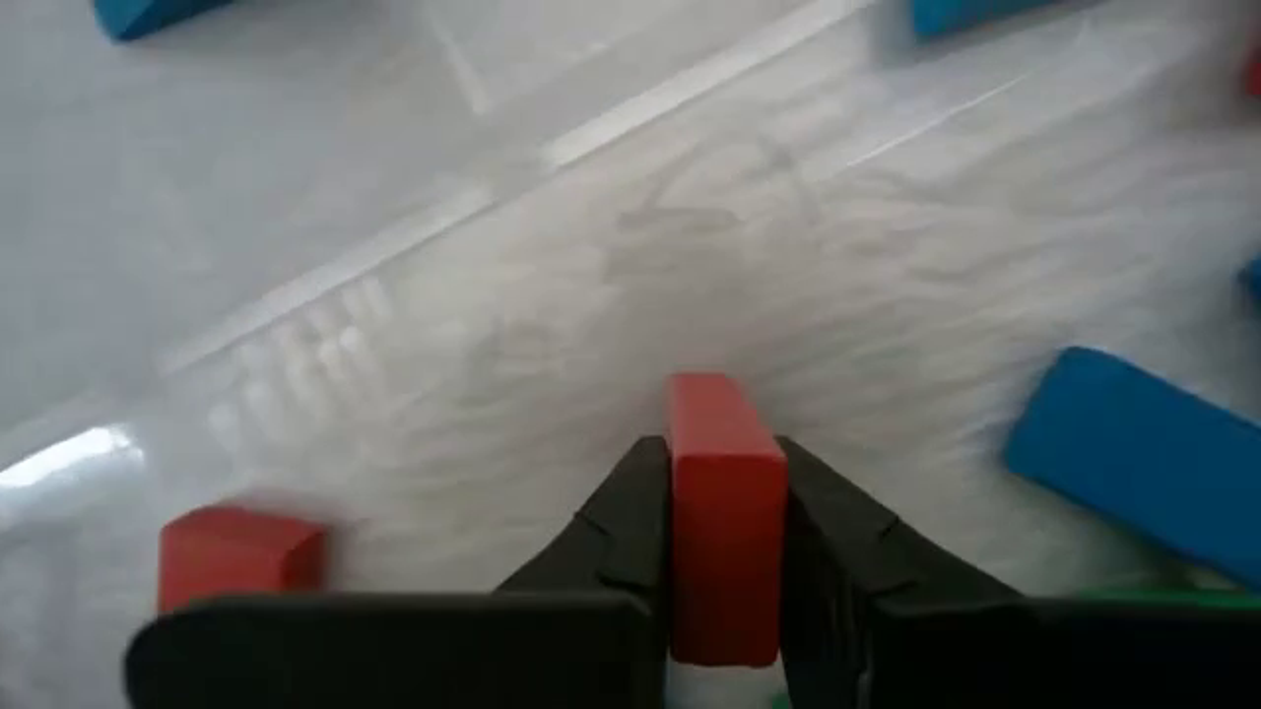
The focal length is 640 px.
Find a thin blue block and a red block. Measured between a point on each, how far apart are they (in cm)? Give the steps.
Thin blue block: at (1128, 444), depth: about 13.0 cm
Red block: at (239, 550), depth: about 14.4 cm
Offset across the image: about 19.4 cm
Depth offset = 14.4 - 13.0 = 1.4 cm
Distance = sqrt(offset across the image^2 + depth offset^2) = sqrt(19.4^2 + 1.4^2) = 19.5 cm
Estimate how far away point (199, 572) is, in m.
0.146
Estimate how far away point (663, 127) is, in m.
0.139
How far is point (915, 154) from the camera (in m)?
0.138
